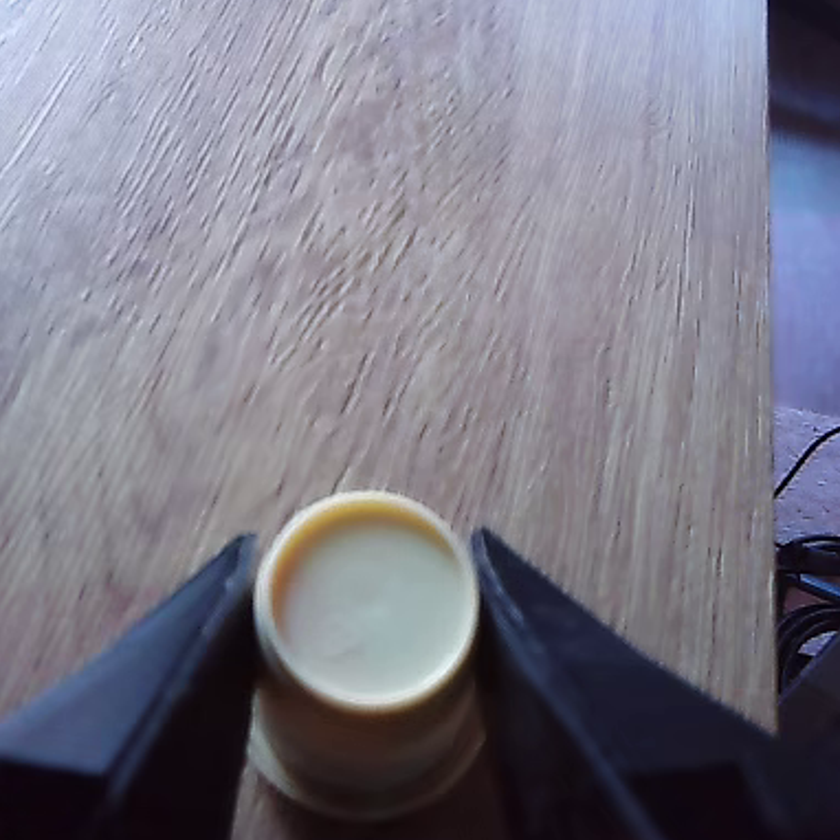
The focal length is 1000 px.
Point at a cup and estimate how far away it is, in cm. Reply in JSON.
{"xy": [368, 731], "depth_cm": 10.8}
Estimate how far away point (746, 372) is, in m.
0.17
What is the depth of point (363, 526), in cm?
11.3
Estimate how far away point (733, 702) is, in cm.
14.3
